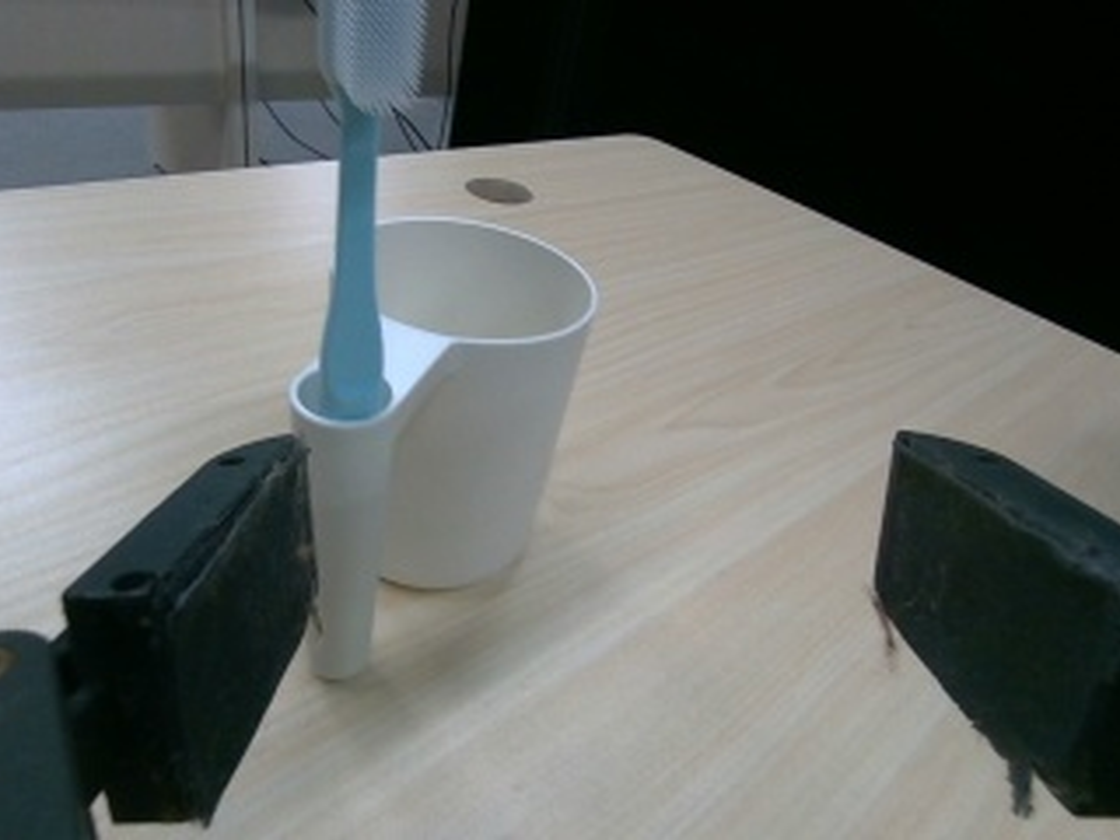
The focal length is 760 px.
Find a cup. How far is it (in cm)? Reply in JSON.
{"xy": [428, 474], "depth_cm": 21.0}
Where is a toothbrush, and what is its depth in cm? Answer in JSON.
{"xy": [351, 362], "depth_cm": 14.4}
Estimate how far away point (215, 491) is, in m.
0.081
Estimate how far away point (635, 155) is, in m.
0.668
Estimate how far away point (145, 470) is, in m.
0.263
